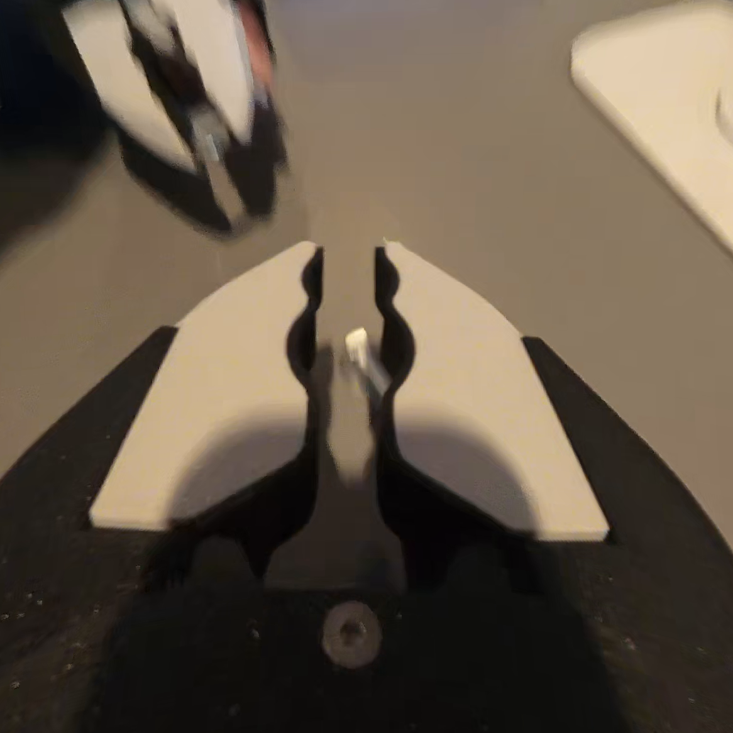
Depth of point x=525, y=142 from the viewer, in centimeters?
27.2 cm
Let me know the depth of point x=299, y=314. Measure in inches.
3.9 in
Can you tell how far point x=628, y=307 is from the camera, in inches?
9.0 in
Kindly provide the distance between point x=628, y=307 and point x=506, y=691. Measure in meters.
0.210 m
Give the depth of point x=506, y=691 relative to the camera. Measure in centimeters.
5.3 cm
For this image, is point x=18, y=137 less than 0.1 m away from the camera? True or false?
false
